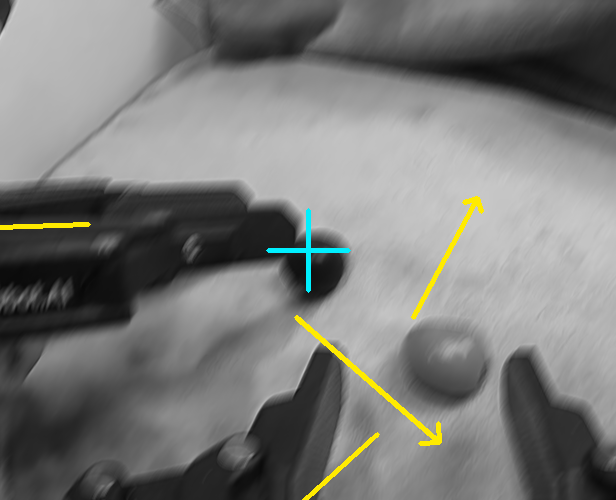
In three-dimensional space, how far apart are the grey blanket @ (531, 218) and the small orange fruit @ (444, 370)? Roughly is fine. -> The distance is about 8 cm.
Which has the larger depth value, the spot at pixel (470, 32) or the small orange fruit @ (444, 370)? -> Farther: the spot at pixel (470, 32)
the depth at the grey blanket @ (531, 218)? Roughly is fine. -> The camera is 18 cm from the grey blanket @ (531, 218).
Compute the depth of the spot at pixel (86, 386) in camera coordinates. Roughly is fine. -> I'd estimate 19 cm.
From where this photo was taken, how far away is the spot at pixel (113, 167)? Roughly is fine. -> I'd say 30 cm.
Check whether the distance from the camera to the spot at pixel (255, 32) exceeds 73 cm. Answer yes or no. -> no
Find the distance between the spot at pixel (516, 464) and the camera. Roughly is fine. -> Depth: 12 cm.
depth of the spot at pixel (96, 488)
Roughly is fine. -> It's 7 cm away.
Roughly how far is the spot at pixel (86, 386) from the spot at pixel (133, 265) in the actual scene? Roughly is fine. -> Somewhere around 11 cm.
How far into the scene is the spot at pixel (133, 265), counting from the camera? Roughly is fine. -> 11 cm or so.
